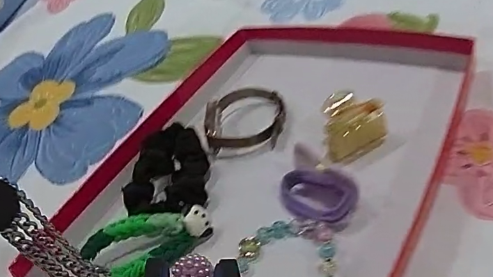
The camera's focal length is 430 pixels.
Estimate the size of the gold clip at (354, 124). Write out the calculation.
Real span ~ 4.1 cm
Opposite edges: (352, 92), (358, 158)
Apparent span = sqrt((358 - 352)**2 + (158 - 92)**2) = 66 px
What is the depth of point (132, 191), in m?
0.281
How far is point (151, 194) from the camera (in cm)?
28.5
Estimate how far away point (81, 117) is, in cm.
39.0
